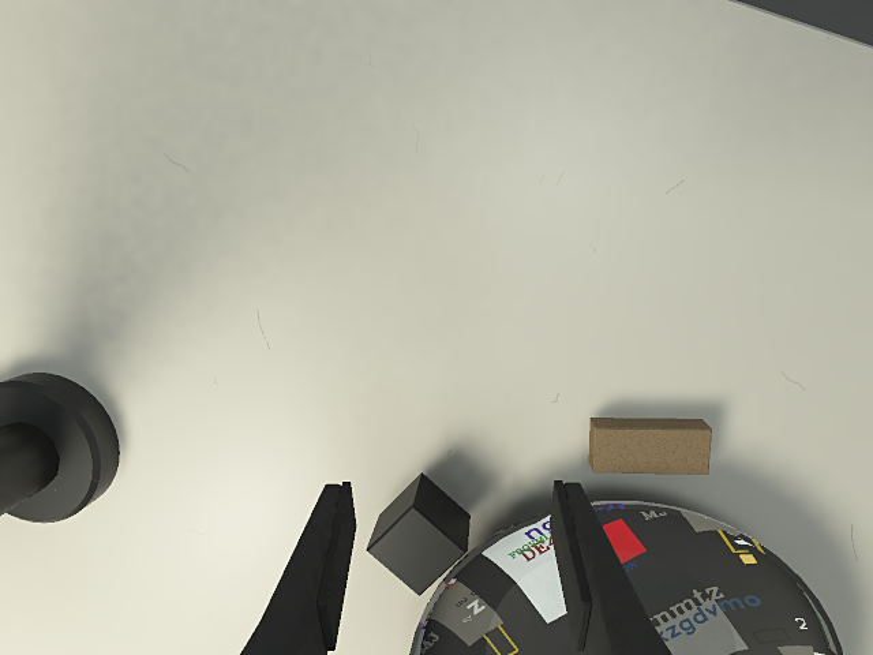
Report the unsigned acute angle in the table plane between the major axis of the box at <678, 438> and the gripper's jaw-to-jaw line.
about 0°
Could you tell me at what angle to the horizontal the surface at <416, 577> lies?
about 0°
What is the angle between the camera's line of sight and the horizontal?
about 77°
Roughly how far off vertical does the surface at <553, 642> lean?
about 90°
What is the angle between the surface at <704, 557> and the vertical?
about 68°
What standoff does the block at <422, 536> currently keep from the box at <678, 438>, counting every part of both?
about 75 mm
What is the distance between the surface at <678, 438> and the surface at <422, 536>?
about 143 mm
